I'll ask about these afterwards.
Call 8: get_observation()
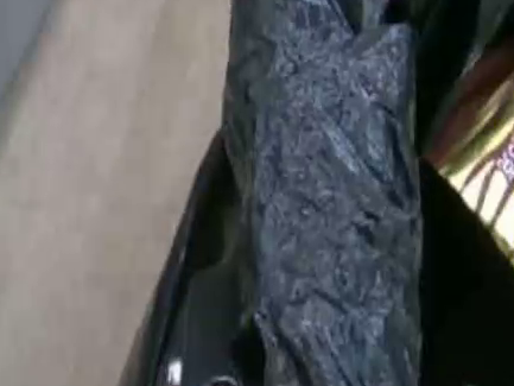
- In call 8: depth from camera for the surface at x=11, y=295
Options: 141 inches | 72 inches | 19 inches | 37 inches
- 19 inches
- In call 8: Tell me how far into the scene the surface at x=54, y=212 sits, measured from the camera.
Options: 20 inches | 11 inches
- 20 inches
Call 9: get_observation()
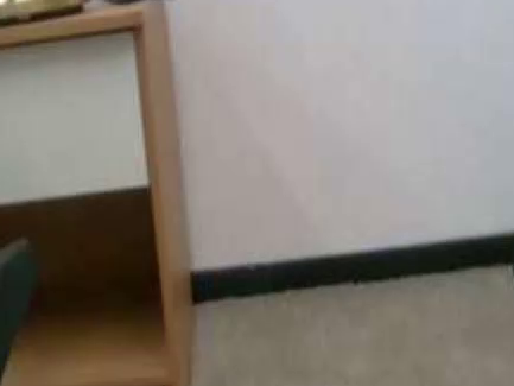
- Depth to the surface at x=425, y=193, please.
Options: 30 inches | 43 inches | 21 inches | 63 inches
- 43 inches
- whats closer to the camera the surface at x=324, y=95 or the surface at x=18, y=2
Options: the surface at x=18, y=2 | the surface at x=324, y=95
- the surface at x=18, y=2
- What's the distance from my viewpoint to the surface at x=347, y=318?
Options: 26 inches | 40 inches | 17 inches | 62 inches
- 40 inches
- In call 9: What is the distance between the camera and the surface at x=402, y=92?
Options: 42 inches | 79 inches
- 42 inches
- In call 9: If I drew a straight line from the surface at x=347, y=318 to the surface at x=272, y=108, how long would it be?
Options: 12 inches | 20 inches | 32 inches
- 12 inches
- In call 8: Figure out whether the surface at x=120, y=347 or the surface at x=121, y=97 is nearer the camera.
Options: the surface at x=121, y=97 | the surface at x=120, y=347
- the surface at x=120, y=347
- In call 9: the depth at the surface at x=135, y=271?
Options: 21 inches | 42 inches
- 42 inches
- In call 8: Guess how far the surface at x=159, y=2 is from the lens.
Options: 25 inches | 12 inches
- 25 inches
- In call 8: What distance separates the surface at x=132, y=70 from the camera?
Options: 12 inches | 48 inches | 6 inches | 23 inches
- 23 inches
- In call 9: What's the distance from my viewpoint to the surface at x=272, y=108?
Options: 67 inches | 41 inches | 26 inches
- 41 inches
